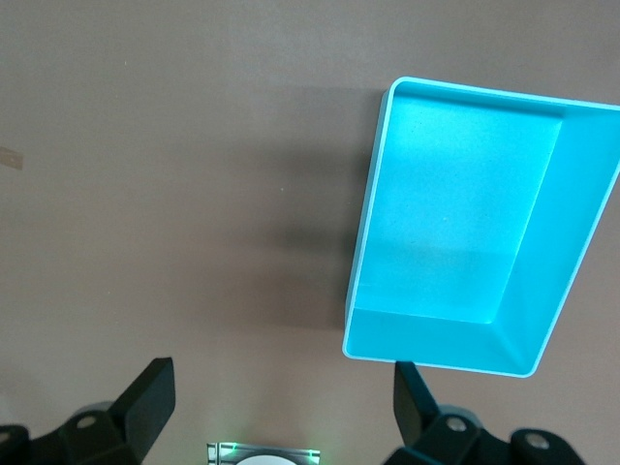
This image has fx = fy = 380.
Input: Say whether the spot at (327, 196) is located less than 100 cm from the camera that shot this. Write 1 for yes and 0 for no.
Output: 1
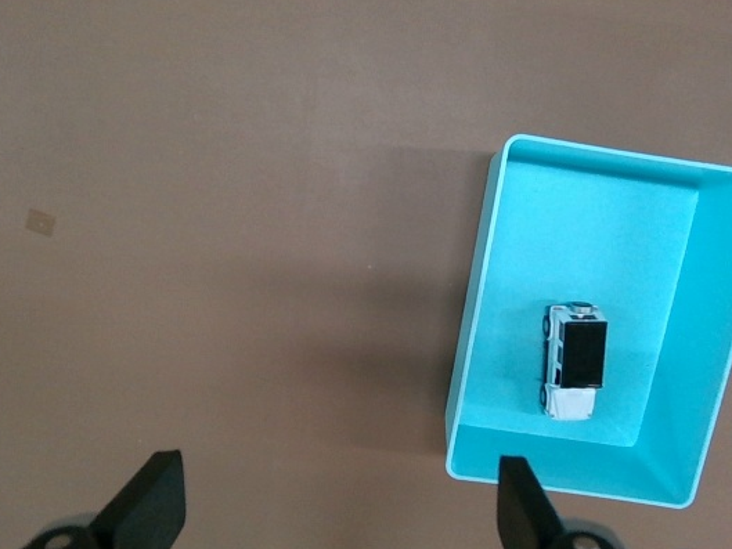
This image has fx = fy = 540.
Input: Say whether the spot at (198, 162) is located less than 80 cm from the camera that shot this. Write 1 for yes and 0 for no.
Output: 1
